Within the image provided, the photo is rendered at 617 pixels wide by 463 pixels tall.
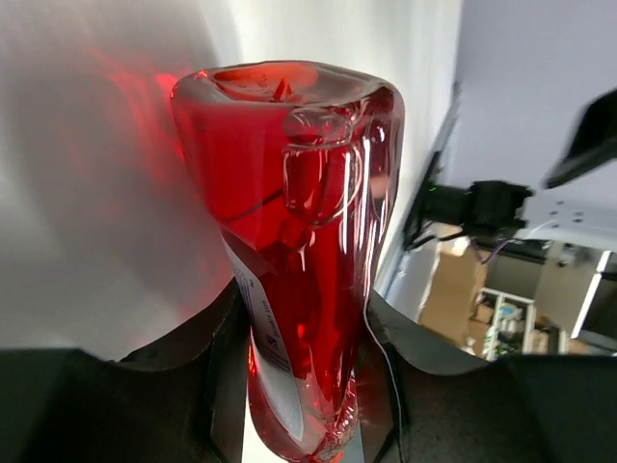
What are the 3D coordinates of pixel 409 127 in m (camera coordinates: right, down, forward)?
(0.115, -0.124, 0.434)

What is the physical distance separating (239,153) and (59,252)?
0.208 ft

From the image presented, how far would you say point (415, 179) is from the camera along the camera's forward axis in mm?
536

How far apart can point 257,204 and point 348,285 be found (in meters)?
0.03

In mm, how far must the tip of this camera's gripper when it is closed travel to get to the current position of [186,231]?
51

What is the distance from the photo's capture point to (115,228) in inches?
4.60

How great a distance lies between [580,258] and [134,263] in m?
1.19

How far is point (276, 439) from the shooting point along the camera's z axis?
13.4cm

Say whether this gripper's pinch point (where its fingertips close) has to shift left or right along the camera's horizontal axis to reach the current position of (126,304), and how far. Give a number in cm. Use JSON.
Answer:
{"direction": "left", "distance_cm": 6.1}

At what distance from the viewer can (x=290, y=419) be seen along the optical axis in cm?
12.2

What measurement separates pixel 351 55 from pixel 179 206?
16.8 centimetres

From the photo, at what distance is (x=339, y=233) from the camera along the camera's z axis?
86 millimetres

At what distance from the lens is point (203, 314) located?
10.0cm

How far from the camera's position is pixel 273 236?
84 mm

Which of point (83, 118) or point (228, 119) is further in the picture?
point (83, 118)

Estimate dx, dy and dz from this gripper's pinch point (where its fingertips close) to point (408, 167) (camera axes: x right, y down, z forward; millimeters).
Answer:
(127, -106, 330)

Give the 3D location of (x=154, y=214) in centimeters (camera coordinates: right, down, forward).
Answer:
(-5.4, -0.7, 13.0)

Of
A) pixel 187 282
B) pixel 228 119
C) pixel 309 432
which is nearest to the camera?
pixel 228 119

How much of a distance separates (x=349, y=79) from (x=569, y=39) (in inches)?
29.61

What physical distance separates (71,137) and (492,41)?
2.583 ft

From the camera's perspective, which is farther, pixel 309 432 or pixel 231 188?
pixel 309 432

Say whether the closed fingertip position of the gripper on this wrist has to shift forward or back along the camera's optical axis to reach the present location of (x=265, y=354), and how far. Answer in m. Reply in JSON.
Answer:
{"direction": "back", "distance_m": 0.041}

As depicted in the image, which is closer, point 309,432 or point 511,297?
point 309,432

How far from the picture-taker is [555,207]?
52.0 cm

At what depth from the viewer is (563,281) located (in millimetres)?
1074

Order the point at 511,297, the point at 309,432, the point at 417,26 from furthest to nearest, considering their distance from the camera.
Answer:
1. the point at 511,297
2. the point at 417,26
3. the point at 309,432

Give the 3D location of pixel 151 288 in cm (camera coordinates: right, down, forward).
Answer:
(-5.8, 2.0, 13.6)
